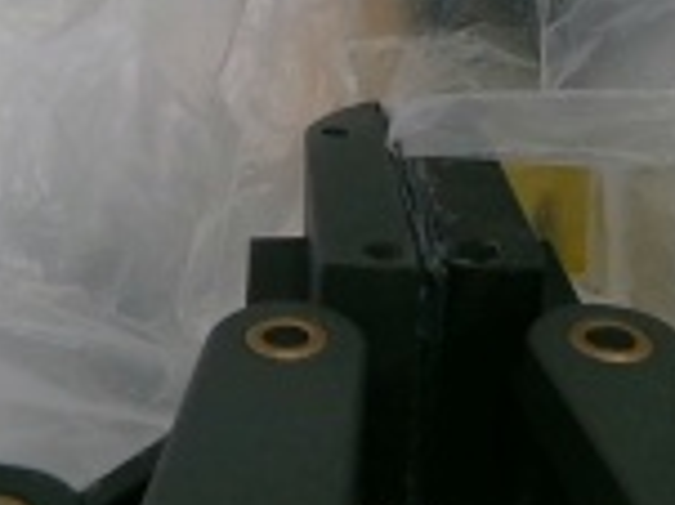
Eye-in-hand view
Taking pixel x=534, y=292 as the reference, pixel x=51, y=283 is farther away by 0.098 meters.
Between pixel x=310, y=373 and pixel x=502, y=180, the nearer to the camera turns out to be pixel x=310, y=373.
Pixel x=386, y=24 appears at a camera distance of 0.159 meters.
